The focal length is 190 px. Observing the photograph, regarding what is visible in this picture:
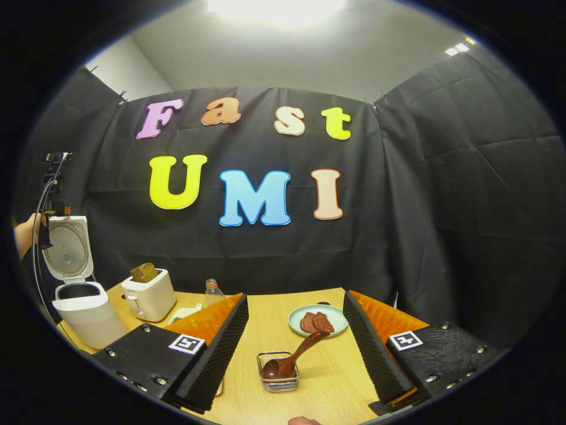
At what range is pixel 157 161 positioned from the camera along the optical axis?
818mm

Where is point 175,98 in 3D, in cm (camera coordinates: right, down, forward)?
(-71.1, -83.6, 86.0)

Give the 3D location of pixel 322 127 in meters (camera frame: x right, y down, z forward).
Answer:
(0.228, -0.569, 1.003)

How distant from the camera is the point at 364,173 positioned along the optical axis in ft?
3.238

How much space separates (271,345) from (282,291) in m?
0.479

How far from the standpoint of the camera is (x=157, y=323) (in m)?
0.421

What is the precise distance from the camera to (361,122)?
1021 millimetres

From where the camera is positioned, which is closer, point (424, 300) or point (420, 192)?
point (424, 300)

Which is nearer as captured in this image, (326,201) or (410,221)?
(410,221)

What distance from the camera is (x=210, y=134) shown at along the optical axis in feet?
2.951

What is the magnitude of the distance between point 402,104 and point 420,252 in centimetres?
97.3

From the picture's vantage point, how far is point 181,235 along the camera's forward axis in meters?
0.840

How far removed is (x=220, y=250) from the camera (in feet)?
2.835

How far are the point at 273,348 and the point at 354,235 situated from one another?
29.37 inches

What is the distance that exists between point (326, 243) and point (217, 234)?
1.783ft

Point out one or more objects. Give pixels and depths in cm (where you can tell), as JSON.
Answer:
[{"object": "wooden table", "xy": [328, 372]}, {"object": "pale plate", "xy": [295, 316], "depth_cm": 54.5}, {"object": "small wire chopstick holder", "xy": [277, 381]}, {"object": "wooden spoon", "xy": [295, 353], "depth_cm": 25.2}, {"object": "small bottle", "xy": [213, 290], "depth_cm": 43.6}, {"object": "white dish", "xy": [186, 311], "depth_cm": 53.5}]

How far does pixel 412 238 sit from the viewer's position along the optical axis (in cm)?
71.1

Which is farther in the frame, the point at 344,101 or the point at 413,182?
the point at 344,101
